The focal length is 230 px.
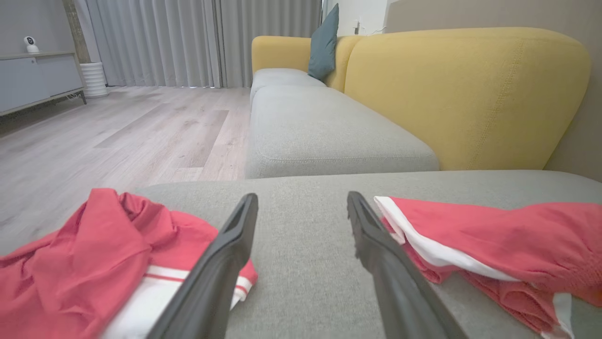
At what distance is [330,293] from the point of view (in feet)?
0.734

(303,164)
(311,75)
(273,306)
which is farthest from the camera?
(311,75)

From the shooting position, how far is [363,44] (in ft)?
4.304

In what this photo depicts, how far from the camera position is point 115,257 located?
7.94 inches

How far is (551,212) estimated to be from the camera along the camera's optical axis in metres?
0.214

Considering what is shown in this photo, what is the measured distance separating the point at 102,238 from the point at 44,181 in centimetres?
133.8

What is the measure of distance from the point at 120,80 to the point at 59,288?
13.623 feet

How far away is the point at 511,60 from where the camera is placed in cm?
53.1

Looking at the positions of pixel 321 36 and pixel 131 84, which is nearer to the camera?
pixel 321 36

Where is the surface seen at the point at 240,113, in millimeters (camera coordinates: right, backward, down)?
(-583, -2204, -637)

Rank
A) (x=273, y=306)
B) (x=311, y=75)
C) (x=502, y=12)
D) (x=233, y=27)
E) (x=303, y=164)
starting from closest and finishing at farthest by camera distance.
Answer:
(x=273, y=306)
(x=303, y=164)
(x=502, y=12)
(x=311, y=75)
(x=233, y=27)

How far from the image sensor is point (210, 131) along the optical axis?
1729 mm

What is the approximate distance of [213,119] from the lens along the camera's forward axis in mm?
2016

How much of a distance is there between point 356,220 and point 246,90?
3502mm

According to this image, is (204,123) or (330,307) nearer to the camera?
(330,307)

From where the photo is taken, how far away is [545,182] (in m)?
0.462

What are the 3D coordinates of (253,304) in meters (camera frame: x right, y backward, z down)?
(-0.044, -0.212, 0.116)

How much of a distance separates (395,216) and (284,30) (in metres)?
3.765

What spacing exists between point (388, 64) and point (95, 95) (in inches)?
124.87

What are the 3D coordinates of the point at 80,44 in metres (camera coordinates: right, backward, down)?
(-2.419, -2.368, -1.491)

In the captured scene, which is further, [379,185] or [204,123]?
[204,123]

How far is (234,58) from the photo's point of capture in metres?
3.346

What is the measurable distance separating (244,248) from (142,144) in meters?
1.724
